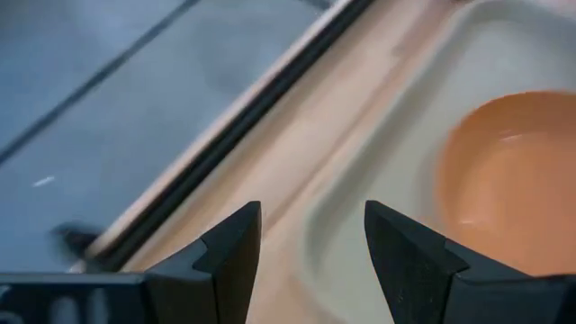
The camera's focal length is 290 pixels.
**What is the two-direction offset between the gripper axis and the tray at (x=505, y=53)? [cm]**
Move 26.1 centimetres right and 6.3 centimetres up.

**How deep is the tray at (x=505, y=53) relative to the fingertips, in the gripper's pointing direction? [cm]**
Estimated 29.5 centimetres.

